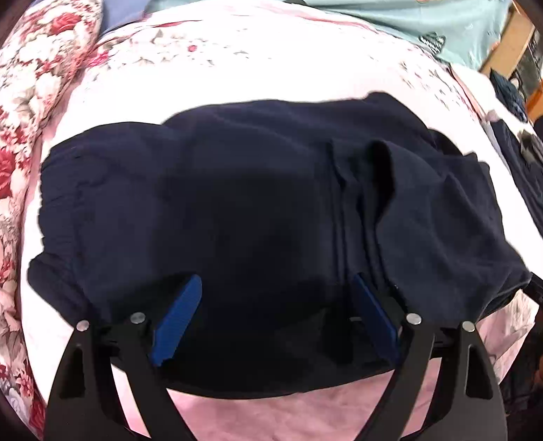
So how far away from us is the pink bedsheet at (x=260, y=64) in this picture?
Options: 9 inches | 15 inches | 3 inches | 5 inches
9 inches
Checking: how far is pixel (x=112, y=215) from my camera right now?
Options: 4 inches | 10 inches | 6 inches | 15 inches
4 inches
What's the camera's distance to pixel (x=227, y=54)?
Options: 9 inches | 21 inches | 14 inches | 32 inches
9 inches
